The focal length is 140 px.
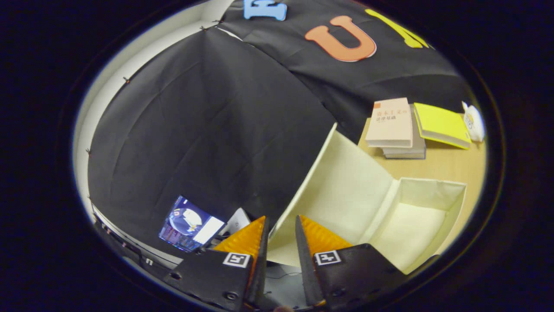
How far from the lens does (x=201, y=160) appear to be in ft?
2.141

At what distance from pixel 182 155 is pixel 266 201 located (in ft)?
1.932

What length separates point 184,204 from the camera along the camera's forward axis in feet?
1.657

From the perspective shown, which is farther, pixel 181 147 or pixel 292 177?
pixel 292 177

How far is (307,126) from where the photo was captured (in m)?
0.793

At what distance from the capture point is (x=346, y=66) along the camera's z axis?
1.551 feet

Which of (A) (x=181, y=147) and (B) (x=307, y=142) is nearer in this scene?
(A) (x=181, y=147)

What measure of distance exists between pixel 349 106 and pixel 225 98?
27.48 inches

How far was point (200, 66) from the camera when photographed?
1.669 feet

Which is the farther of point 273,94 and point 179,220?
point 273,94

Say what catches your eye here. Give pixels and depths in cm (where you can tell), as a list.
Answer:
- lit screen [190, 225]: 51.4 cm
- wooden table [448, 167]
- cream fabric storage box [434, 187]
- yellow book [441, 125]
- small white toy [474, 121]

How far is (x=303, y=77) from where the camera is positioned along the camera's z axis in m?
0.695

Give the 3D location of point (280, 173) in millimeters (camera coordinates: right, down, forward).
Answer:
(-5, 93, 818)

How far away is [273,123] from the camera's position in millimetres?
733

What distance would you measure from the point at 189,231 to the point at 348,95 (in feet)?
3.929

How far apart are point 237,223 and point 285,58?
117.5 centimetres

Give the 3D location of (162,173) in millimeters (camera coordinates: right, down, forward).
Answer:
(-664, 95, 562)

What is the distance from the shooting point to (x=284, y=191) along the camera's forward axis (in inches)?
33.63
